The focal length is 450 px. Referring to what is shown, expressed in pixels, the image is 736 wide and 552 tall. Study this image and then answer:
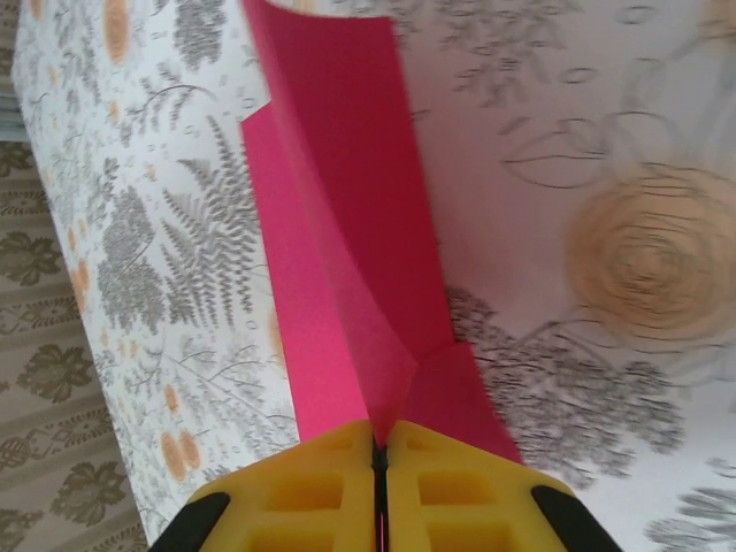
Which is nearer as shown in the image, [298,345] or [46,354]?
[298,345]

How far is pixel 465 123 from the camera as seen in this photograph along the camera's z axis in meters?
0.13

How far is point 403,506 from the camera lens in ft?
0.20

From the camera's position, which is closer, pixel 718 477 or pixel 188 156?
pixel 718 477

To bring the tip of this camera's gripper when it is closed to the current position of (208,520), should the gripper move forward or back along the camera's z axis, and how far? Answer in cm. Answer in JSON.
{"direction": "back", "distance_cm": 3.7}

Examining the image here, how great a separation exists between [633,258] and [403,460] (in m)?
0.07

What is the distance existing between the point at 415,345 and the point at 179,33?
206 millimetres

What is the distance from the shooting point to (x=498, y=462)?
70mm

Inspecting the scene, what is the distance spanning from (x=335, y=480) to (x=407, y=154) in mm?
98

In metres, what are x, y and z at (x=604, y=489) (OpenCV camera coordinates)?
(0.063, 0.058, 0.120)

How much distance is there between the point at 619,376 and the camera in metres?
0.11

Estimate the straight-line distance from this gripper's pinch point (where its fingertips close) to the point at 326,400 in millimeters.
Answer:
98

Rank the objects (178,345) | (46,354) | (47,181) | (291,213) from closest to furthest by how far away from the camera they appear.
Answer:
(291,213) < (178,345) < (47,181) < (46,354)

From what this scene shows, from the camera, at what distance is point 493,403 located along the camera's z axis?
0.14 m

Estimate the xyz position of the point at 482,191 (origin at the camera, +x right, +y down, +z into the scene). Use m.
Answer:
(0.032, -0.025, 0.129)

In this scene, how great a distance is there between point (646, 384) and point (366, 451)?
76 millimetres

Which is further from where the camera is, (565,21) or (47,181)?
(47,181)

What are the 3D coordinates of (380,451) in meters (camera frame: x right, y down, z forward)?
(0.001, 0.030, 0.076)

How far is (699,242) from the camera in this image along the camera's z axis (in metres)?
0.10

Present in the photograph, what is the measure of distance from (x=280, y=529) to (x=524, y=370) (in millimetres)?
92

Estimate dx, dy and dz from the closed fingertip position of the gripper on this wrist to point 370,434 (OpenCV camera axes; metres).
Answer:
(-0.002, -0.005, -0.012)

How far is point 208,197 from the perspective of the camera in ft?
0.78

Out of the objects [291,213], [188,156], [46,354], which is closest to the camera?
[291,213]

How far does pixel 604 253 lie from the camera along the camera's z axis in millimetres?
110

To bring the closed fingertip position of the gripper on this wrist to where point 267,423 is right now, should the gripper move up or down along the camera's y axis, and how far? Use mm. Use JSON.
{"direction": "down", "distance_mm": 44}

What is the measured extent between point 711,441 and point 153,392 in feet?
1.17

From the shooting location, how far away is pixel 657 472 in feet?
0.36
